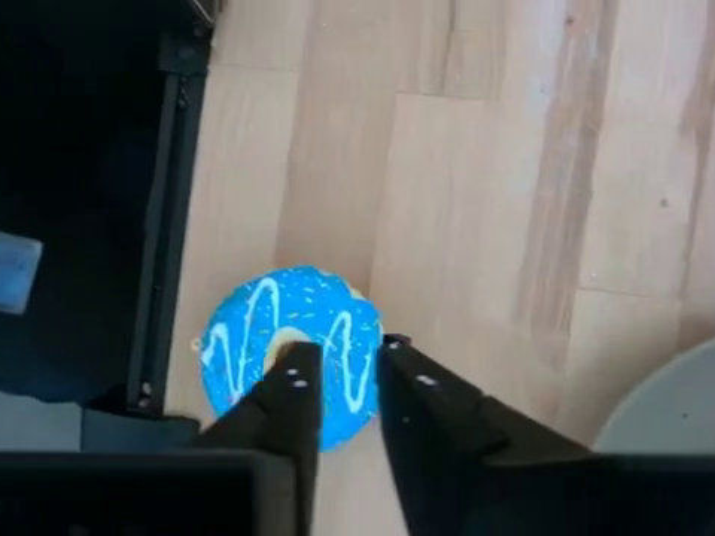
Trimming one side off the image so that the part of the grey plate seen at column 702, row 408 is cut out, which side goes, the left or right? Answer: right
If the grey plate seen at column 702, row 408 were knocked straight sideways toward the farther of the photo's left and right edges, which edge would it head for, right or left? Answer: left
